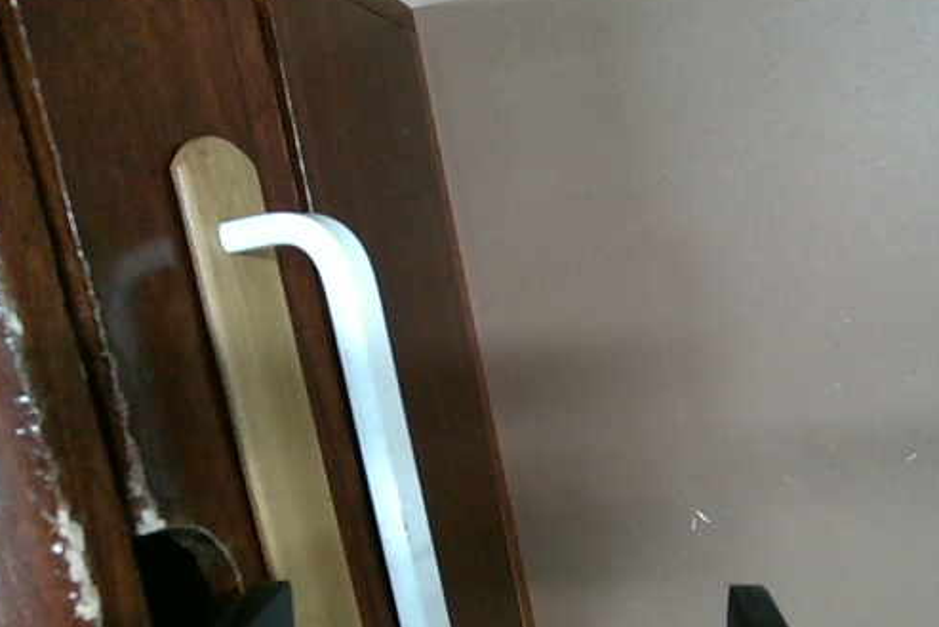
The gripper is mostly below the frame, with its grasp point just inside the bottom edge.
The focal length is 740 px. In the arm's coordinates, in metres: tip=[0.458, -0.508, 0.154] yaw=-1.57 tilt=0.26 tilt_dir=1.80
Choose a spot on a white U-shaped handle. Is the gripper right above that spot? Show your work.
White U-shaped handle: pixel (332, 246)
Where the gripper would land: (626, 432)
Offset right in the picture ≈ -0.042 m
Offset up in the picture ≈ 0.084 m
Picture right, in the arm's axes = (cos(yaw), sin(yaw)) = (cos(-1.57), sin(-1.57)) = (0.001, -1.000)
Picture up, in the arm's axes = (-sin(yaw), cos(yaw)) = (1.000, 0.001)
Move = offset right × picture right + offset up × picture up = -0.042 × (0.001, -1.000) + 0.084 × (1.000, 0.001) = (0.084, 0.042) m
New position = tip + move = (0.458, -0.508) + (0.084, 0.042) = (0.542, -0.466) m
Length of the move = √(0.084² + 0.042²) = 0.094 m
Lined up (within 0.02 m)? 0.094 ≥ 0.02, so no
